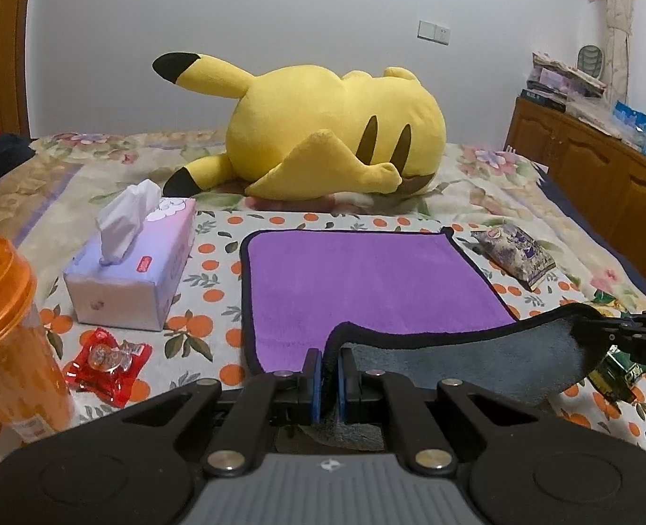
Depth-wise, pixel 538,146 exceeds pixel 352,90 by 3.1 ft.
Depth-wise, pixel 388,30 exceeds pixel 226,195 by 2.6 ft.
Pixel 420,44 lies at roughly 4.6 ft from the camera.
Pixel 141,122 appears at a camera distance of 4.6 ft.
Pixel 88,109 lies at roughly 4.2 ft from the camera.
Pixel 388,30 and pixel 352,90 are 3.8 ft apart.
